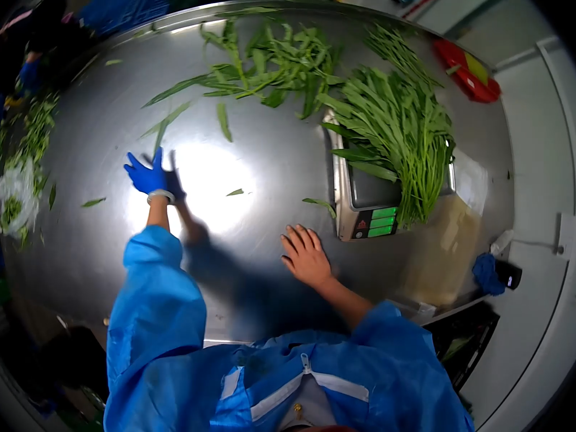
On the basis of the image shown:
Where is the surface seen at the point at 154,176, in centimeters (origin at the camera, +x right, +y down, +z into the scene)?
(-31.3, -9.4, 44.8)

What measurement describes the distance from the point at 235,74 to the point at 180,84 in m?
0.156

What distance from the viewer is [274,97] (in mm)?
513

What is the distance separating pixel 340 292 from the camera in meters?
0.490

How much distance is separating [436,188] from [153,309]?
59.9cm

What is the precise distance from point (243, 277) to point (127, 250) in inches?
12.19

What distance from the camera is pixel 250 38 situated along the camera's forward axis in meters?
0.475

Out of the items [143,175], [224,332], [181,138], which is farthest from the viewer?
[224,332]

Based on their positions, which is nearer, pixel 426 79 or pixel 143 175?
pixel 143 175

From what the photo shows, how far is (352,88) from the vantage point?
40.5cm

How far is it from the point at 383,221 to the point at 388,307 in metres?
0.221

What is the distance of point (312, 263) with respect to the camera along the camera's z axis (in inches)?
21.03

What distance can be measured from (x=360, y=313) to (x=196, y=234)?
18.07 inches

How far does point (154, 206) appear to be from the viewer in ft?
1.405

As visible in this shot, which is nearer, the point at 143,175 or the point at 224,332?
the point at 143,175

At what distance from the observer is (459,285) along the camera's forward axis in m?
0.624

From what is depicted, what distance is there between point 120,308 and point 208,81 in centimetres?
56.4

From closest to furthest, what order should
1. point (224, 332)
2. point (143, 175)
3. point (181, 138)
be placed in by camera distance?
point (143, 175)
point (181, 138)
point (224, 332)

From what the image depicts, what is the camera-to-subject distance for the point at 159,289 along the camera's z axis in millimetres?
310

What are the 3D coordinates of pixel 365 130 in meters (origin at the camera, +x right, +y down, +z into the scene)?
(0.156, -0.170, 0.399)

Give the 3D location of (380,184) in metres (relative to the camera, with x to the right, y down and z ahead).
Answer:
(0.204, -0.068, 0.454)

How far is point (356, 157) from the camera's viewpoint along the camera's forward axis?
0.430 meters
